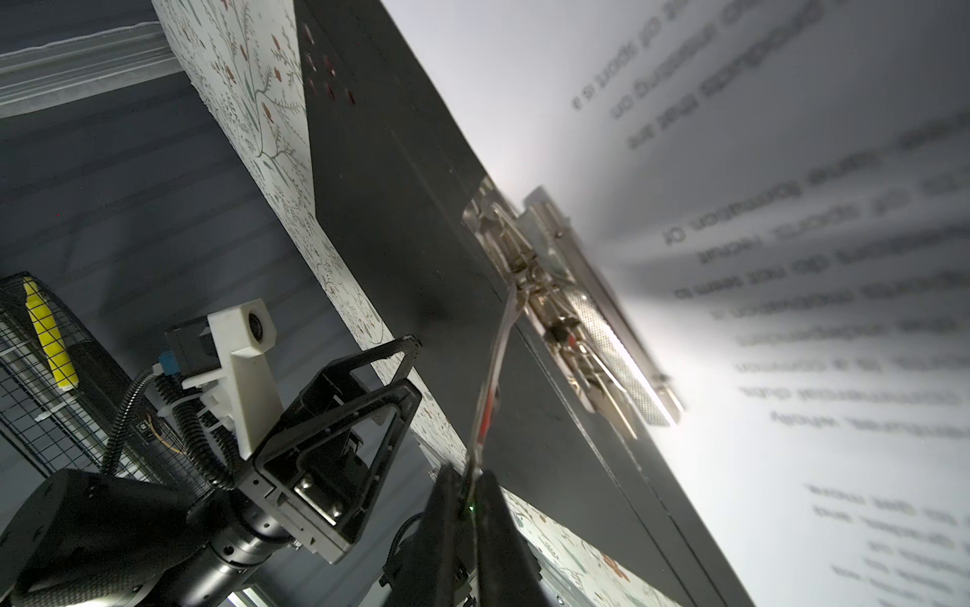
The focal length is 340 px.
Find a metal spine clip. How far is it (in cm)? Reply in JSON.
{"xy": [618, 382], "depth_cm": 11.5}
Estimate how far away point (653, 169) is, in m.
0.069
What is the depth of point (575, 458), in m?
0.175
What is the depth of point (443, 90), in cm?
10.4
